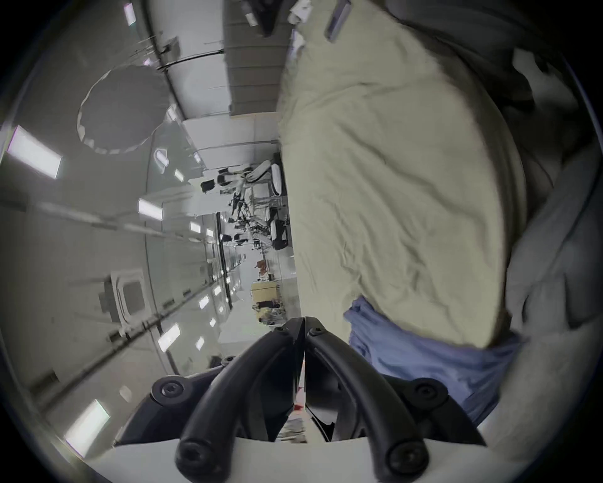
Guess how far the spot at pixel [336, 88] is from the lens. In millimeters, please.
339 millimeters.
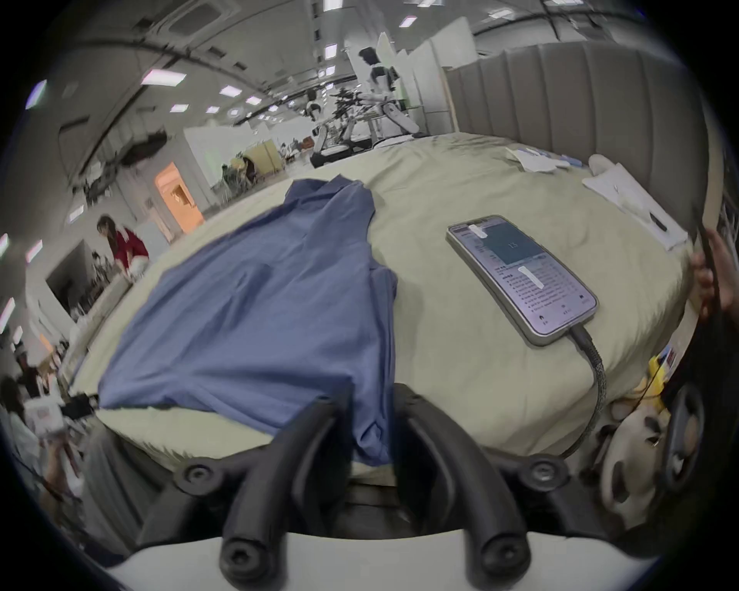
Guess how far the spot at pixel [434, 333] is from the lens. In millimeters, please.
136 millimeters.
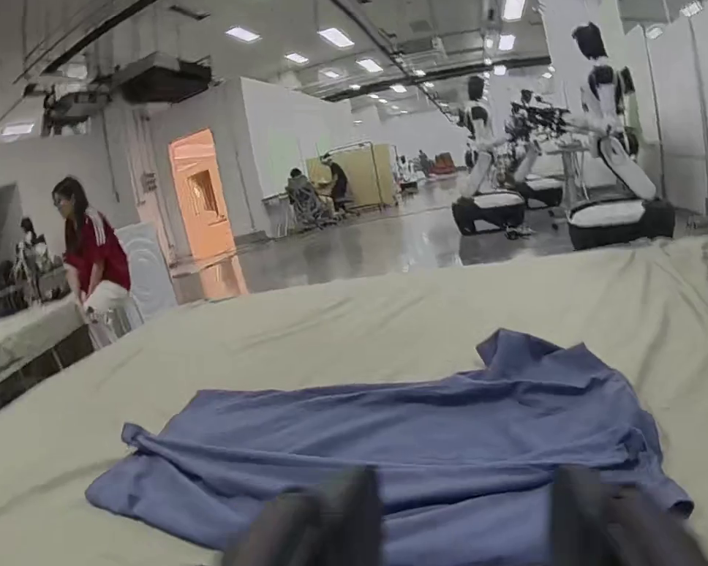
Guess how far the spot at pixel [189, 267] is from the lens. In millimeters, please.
7225 millimeters.
